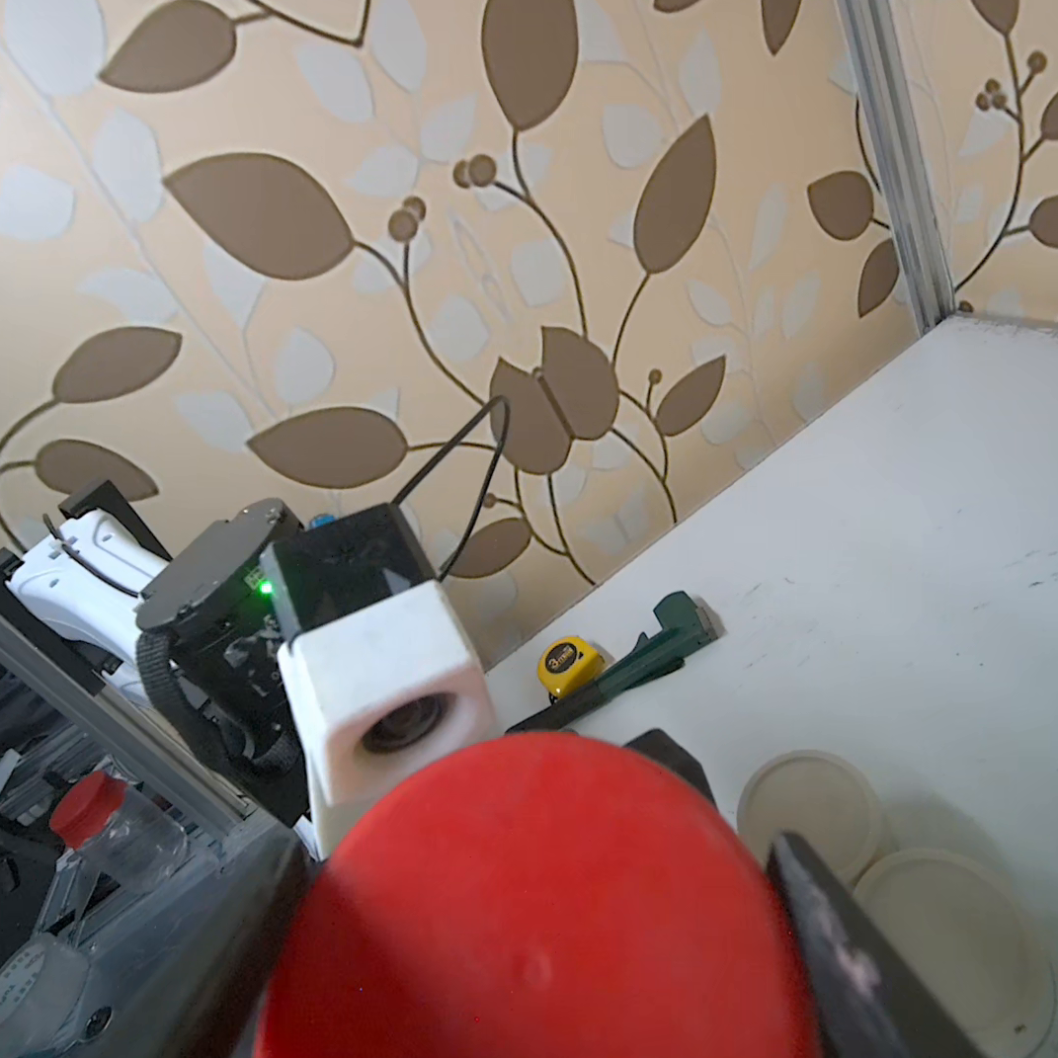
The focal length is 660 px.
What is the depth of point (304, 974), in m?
0.08
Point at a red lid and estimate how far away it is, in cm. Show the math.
Location: (542, 928)
Edge pixels: (296, 918), (785, 918)
Size in pixels = 785 - 296 = 489 px
Physical size ≈ 6.1 cm
Depth = focal length * physical size / size in pixels = 660 * 6.1 / 489 = 8.2 cm
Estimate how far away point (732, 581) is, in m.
0.65
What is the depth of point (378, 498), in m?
0.72
